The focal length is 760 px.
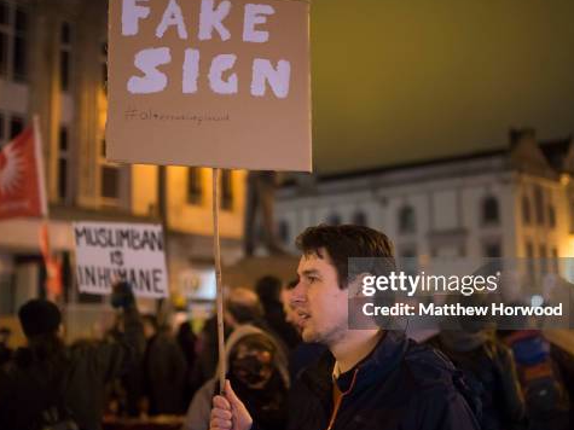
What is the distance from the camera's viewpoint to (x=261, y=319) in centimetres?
627

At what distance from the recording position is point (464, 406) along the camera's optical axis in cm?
246

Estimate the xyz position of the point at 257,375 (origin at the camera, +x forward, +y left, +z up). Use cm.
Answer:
(442, 17, -93)

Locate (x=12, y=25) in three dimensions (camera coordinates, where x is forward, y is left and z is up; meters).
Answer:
(20.95, 7.62, 5.25)

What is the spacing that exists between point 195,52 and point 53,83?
1937 cm

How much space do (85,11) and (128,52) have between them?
813 inches

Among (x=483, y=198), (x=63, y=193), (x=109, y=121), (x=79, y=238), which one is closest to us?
(x=109, y=121)

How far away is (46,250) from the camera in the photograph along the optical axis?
400 inches

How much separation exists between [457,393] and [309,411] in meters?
0.64

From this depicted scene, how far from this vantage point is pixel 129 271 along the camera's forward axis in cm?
792

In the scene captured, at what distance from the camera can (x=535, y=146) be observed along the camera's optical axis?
175ft

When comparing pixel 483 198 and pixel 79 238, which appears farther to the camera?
pixel 483 198

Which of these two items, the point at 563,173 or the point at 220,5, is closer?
the point at 220,5

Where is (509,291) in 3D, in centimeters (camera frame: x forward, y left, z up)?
(368, -108, -37)

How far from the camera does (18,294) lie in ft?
68.0

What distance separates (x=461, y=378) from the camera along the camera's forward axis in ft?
8.32

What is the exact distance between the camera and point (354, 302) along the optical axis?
108 inches

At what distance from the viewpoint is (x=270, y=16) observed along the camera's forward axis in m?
3.56

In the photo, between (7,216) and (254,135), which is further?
(7,216)

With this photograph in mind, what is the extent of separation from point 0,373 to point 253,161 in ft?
8.47

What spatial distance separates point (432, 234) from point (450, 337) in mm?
47904

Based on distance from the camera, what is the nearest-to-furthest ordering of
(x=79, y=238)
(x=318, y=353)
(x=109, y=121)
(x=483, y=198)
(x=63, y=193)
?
(x=109, y=121), (x=318, y=353), (x=79, y=238), (x=63, y=193), (x=483, y=198)

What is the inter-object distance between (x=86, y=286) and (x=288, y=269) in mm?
8173
